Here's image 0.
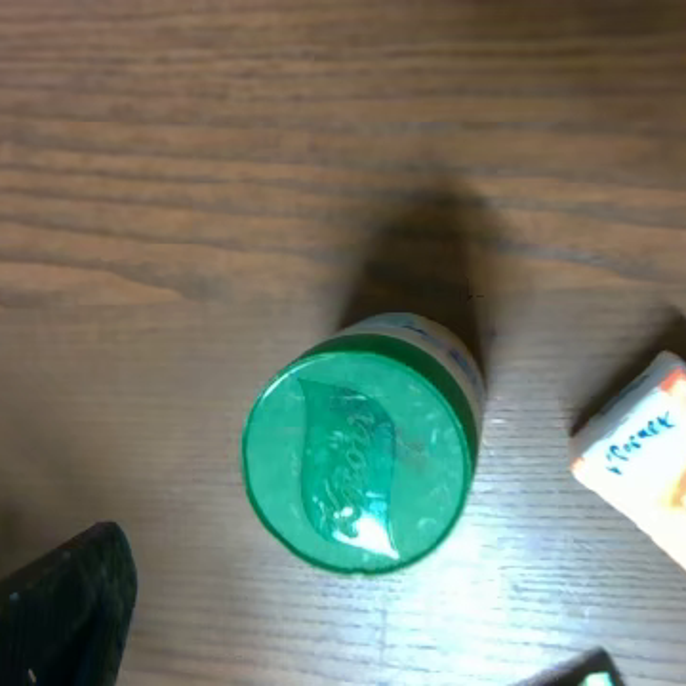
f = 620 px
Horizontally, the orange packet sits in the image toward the right.
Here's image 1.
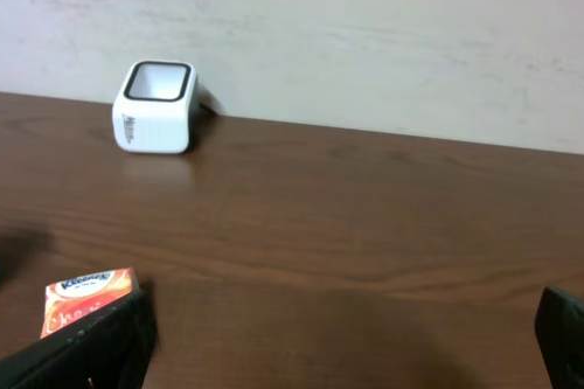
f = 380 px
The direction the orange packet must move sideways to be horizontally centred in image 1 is right.
